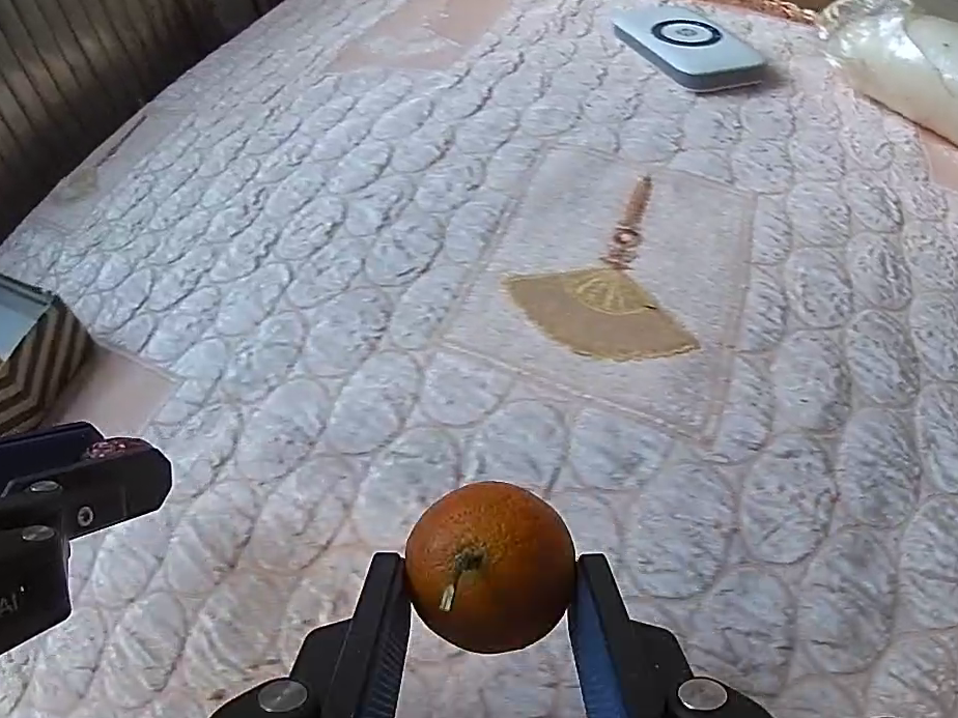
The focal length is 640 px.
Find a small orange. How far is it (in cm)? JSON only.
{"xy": [491, 553], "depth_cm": 10.9}
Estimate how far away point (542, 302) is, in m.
0.238
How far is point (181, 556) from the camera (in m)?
0.202
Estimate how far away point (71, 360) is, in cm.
26.0
